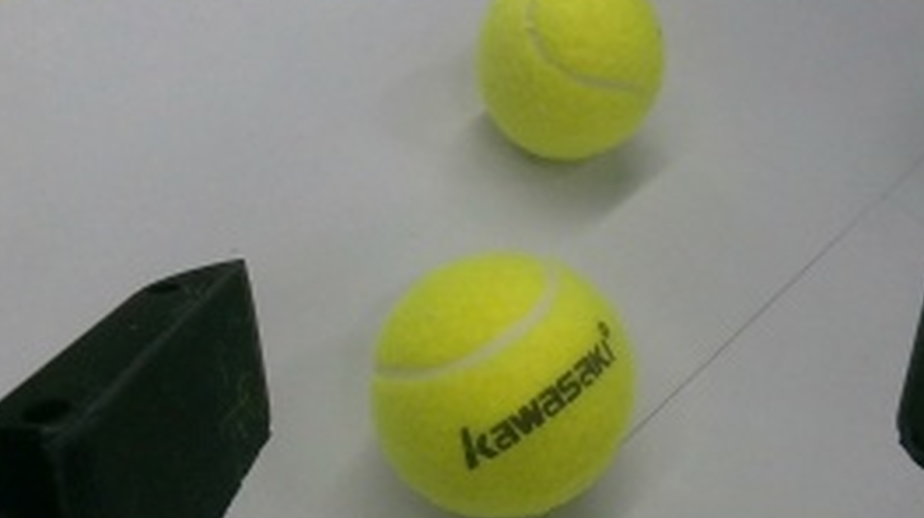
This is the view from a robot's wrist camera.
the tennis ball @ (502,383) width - 6.1 centimeters
